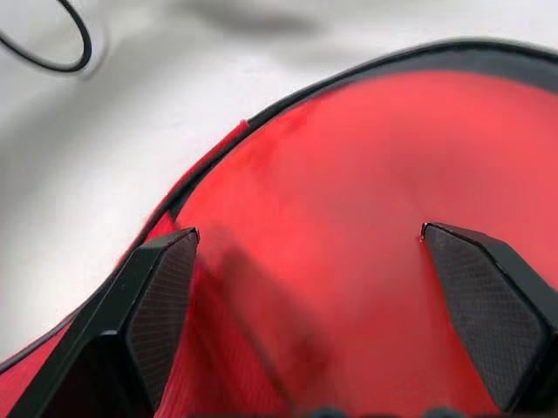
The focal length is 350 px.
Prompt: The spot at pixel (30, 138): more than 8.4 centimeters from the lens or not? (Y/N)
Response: Y

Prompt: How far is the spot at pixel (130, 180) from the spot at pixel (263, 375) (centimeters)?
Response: around 12.3 centimeters

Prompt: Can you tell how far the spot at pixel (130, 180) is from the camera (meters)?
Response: around 0.173 meters

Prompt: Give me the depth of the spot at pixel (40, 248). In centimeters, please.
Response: around 16.2 centimeters

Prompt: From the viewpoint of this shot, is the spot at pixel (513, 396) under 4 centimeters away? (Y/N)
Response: N

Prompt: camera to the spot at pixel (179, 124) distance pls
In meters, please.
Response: around 0.188 meters

